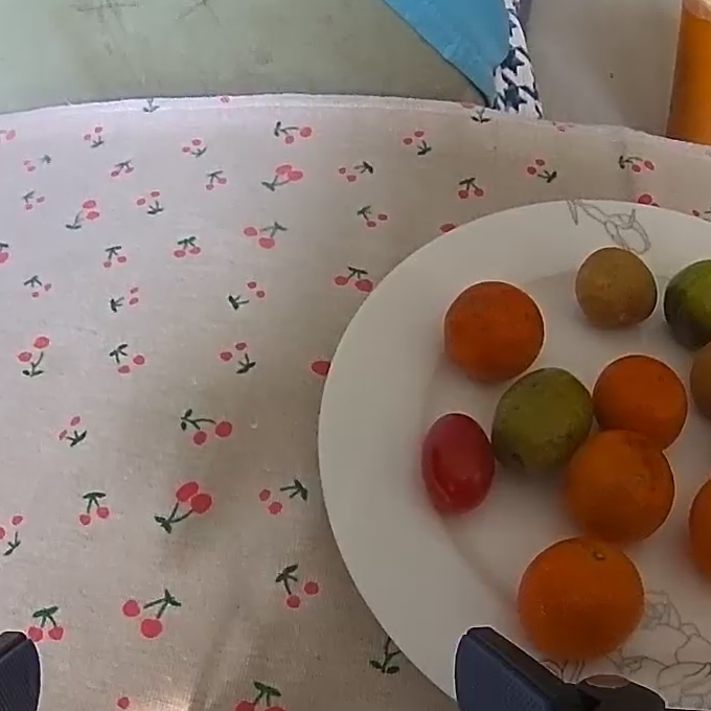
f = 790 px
The depth of the green fruit located at (542, 417) is 208 millimetres.
The real-world width of the red tomato located at (455, 445) is close to 21 millimetres.
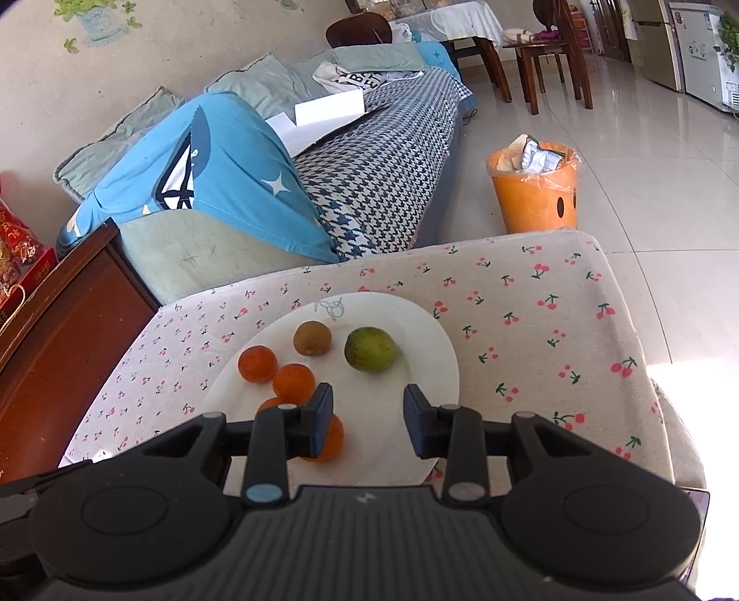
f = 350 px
The depth of the white plate located at (378, 456) is 182 millimetres.
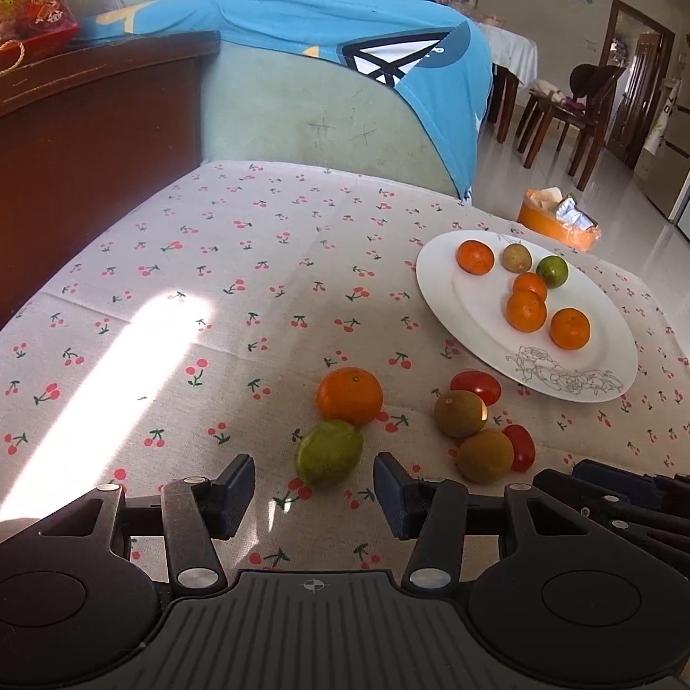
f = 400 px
The depth of the white plate located at (599, 372) is 242 millimetres.
